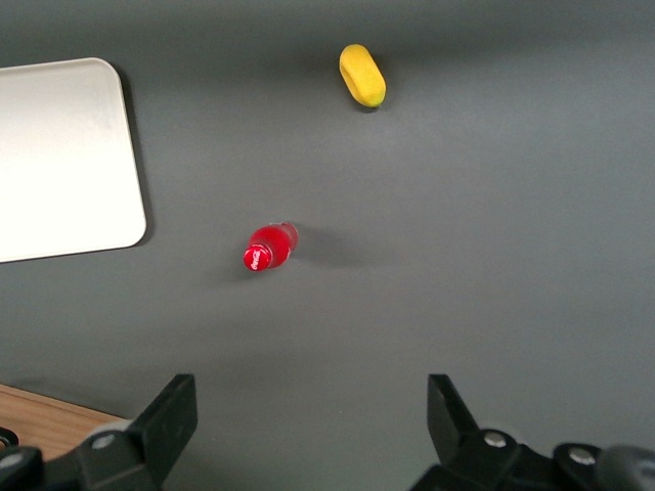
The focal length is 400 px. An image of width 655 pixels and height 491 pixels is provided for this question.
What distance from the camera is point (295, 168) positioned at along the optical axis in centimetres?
58.5

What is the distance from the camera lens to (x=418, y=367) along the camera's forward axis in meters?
0.634

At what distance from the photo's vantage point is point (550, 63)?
1.861 ft

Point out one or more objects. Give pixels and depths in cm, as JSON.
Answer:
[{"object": "cabinet", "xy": [46, 425], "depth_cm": 57.2}]

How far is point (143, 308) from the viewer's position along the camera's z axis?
609 millimetres

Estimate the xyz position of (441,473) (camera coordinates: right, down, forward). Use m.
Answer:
(0.022, 0.046, 0.079)

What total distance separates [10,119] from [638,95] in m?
0.911

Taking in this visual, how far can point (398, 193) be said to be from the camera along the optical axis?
594 mm

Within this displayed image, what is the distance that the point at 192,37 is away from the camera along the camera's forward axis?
0.552m

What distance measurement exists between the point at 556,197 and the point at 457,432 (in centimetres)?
59.4

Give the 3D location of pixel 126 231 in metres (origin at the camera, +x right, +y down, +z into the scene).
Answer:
(-0.309, -0.022, 0.588)

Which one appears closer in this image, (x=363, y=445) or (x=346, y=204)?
(x=346, y=204)

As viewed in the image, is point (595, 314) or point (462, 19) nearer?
point (462, 19)

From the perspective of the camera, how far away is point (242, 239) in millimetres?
598

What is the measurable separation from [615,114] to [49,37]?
81.9cm

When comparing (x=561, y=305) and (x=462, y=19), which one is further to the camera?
(x=561, y=305)

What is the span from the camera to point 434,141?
582 millimetres

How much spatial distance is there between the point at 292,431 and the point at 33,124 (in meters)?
0.608
